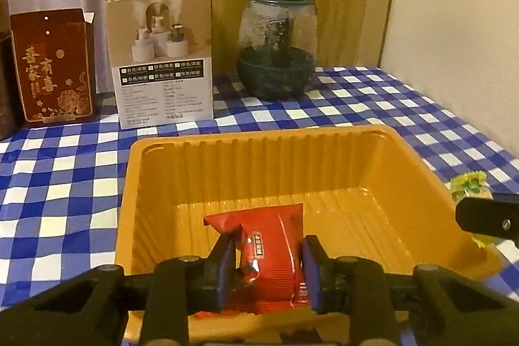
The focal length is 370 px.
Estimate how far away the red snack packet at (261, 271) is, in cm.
15.9
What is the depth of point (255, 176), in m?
0.371
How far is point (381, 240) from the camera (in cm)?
33.8
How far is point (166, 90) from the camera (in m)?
0.471
